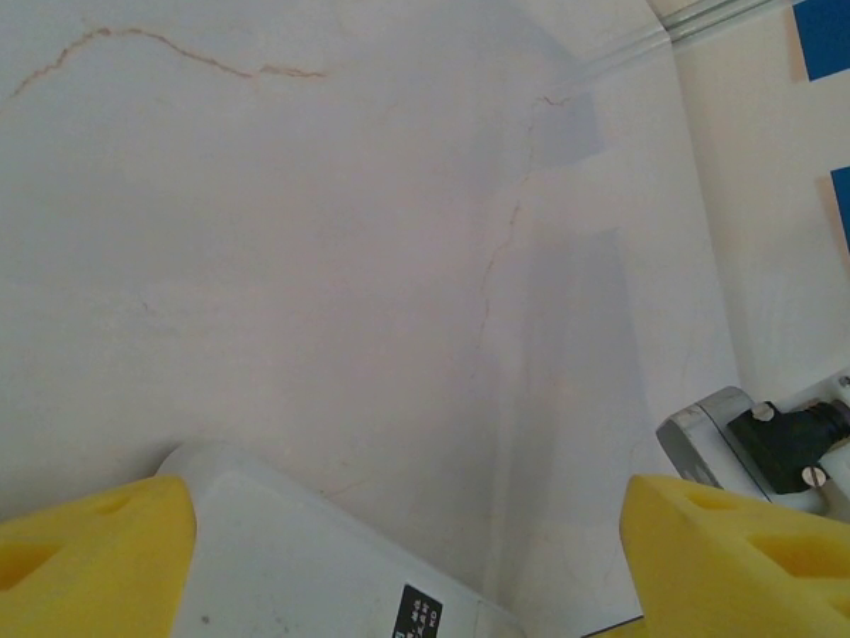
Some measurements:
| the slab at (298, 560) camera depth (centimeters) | 11.3 |
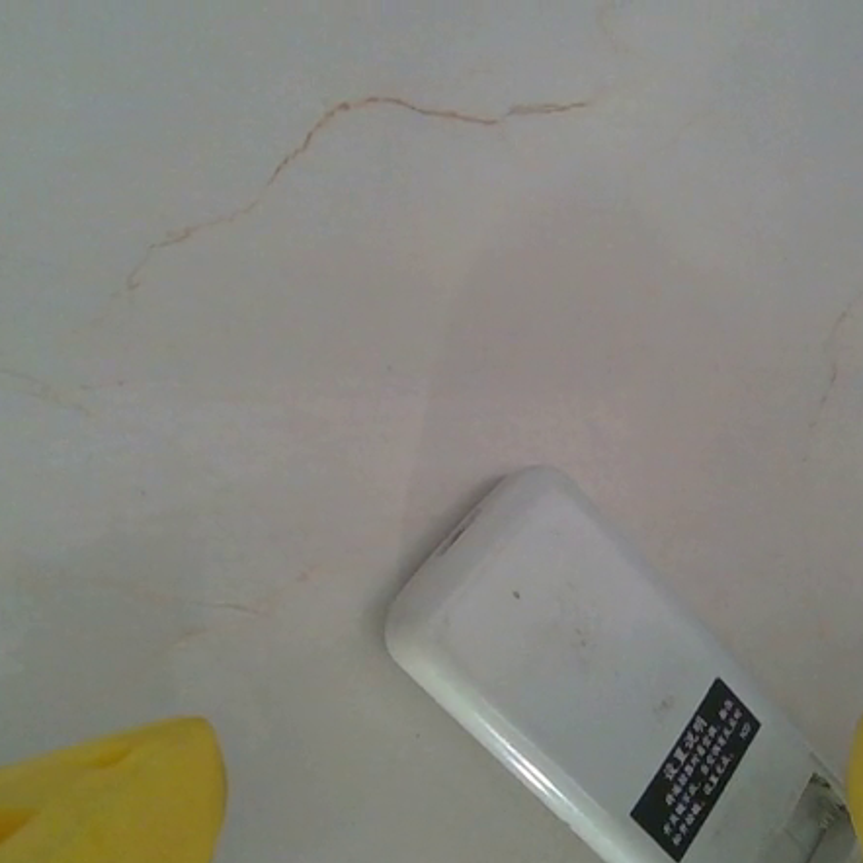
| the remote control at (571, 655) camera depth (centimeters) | 15.8 |
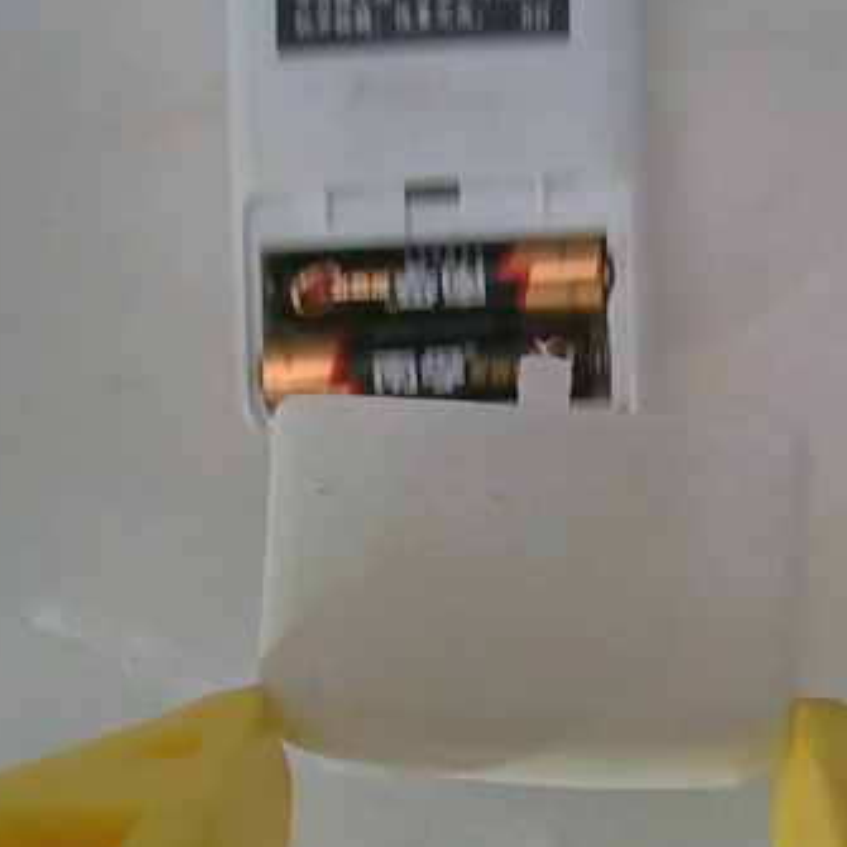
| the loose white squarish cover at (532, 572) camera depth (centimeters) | 8.8 |
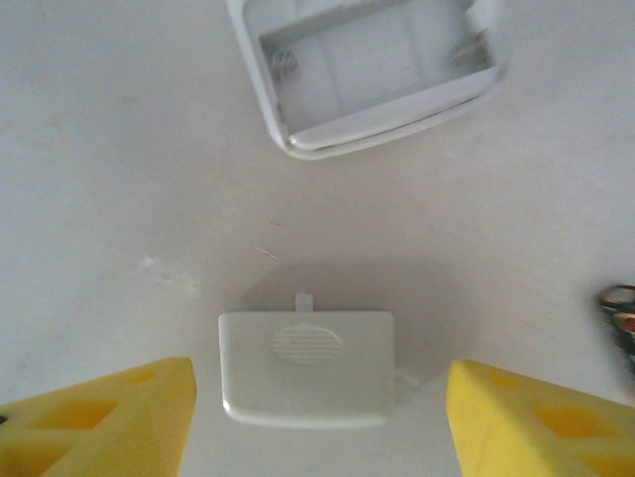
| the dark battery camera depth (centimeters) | 9.6 |
